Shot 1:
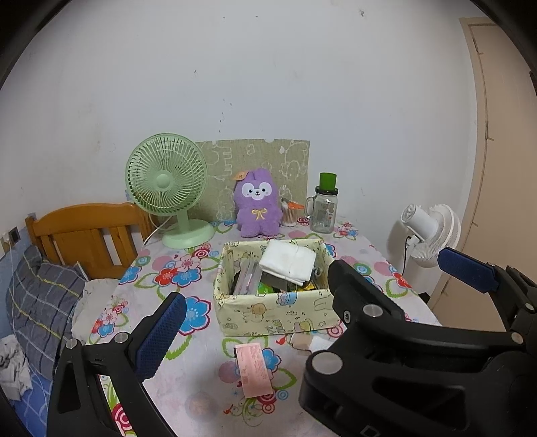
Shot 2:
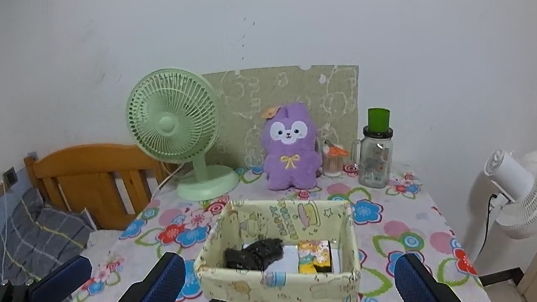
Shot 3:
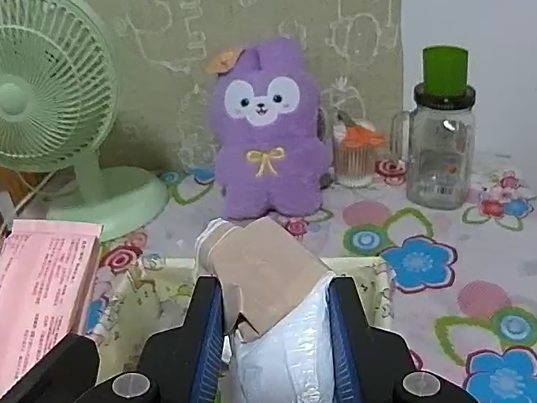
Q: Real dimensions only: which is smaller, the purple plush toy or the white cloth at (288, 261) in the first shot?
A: The white cloth
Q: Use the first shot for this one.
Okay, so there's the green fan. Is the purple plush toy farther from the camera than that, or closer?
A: Farther
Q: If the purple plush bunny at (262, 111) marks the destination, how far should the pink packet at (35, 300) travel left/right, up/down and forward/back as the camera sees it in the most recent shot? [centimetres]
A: 6.1 centimeters to the right, then 10.8 centimeters up, then 43.2 centimeters forward
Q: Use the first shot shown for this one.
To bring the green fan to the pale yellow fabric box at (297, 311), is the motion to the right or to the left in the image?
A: Right
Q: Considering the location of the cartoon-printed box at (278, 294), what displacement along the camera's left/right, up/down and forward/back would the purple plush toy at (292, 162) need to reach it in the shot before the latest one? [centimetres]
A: 2.0 centimeters to the left, then 17.7 centimeters down, then 31.9 centimeters back
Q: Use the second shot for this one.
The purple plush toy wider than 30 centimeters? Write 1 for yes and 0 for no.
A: 0
